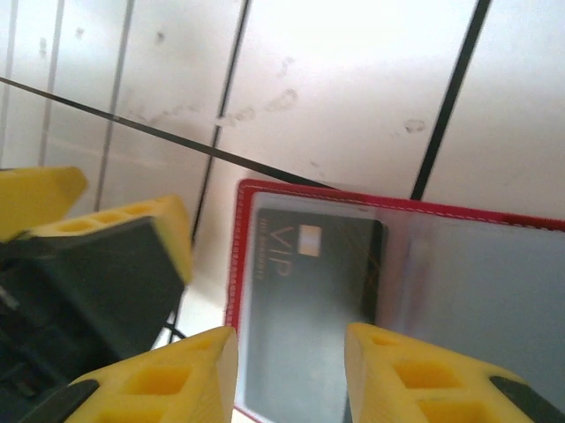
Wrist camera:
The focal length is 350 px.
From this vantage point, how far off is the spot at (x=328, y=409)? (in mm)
It's about 126 mm away.
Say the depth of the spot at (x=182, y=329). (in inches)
It's 7.4 in away.
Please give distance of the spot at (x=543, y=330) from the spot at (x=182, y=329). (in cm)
16.0 cm
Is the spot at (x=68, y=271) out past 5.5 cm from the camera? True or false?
True.
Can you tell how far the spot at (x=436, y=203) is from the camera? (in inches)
The camera is 4.4 in from the spot at (x=436, y=203).
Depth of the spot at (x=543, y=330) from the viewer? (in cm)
About 9.2 cm.
